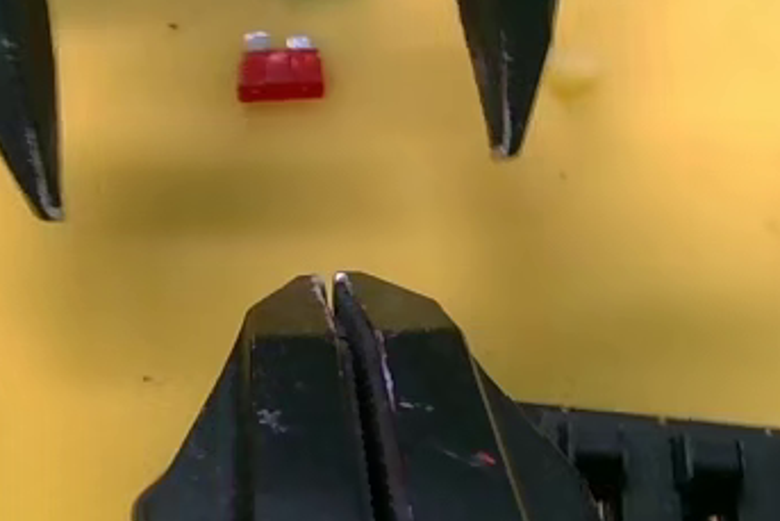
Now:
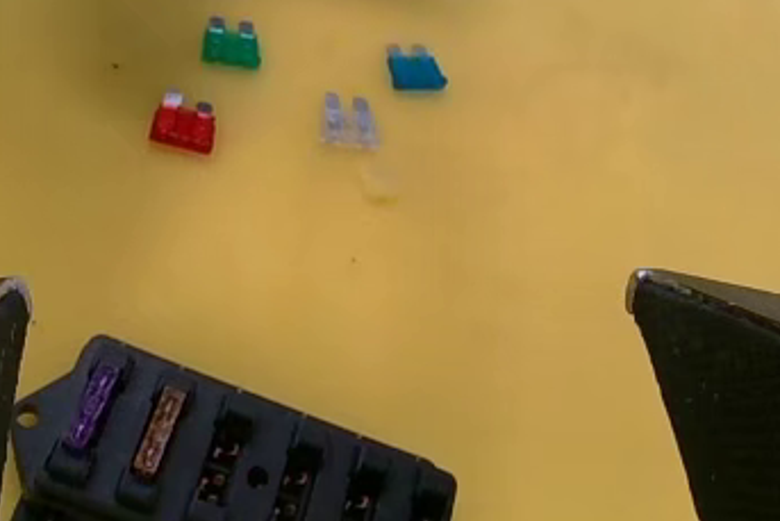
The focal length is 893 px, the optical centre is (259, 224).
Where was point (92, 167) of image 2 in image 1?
[174, 155]
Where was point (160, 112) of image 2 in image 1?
[245, 65]
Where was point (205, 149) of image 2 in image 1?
[316, 91]
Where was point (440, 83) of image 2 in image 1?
out of view
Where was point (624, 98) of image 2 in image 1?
out of view
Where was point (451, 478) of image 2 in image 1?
out of view
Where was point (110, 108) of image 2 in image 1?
[180, 77]
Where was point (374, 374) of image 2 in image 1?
[647, 324]
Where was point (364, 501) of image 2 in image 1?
out of view
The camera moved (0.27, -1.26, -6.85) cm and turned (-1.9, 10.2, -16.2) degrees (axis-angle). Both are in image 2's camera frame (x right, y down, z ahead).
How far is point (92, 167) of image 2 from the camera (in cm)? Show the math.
Match in image 1: (174, 155)
Lens distortion: small
Corrected for the turn = (174, 155) rotated by (1.9, -10.2, 16.2) degrees = (39, 78)
Parallax in y = 78 - 167 = -89 px
Pixels from centre = 78 - 224 = -146 px
Depth = (focal length * move down - pixels from centre * move ahead) / parallax = (893 * (-1.26) - (-146) * (-6.85)) / (-89) = (-1125.18 - 1000.1) / (-89) = -2125.28 / (-89) = 23.9 cm
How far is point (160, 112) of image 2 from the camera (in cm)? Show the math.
Match in image 1: (245, 65)
Lens distortion: small
Corrected for the turn = (245, 65) rotated by (1.9, -10.2, 16.2) degrees = (136, 12)
Parallax in y = 12 - 112 = -100 px
Pixels from centre = 12 - 224 = -212 px
Depth = (focal length * move down - pixels from centre * move ahead) / parallax = (893 * (-1.26) - (-212) * (-6.85)) / (-100) = (-1125.18 - 1452.2) / (-100) = -2577.38 / (-100) = 25.8 cm
